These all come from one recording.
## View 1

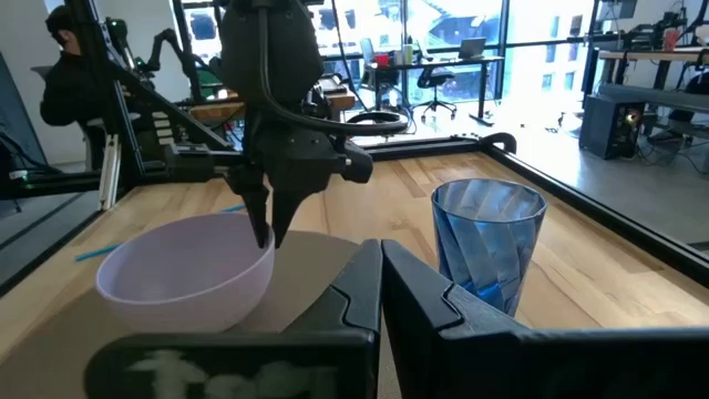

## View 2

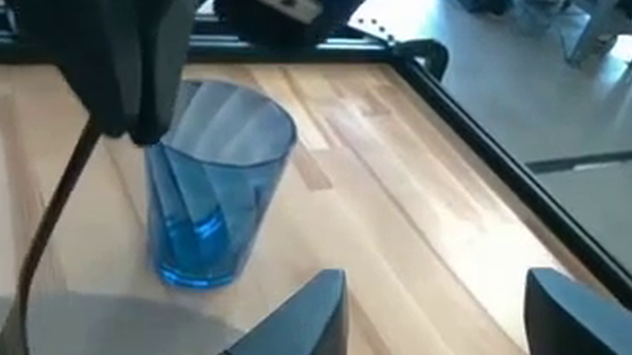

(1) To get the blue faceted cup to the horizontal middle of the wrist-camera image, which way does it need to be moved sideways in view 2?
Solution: right
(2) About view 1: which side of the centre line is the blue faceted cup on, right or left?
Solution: right
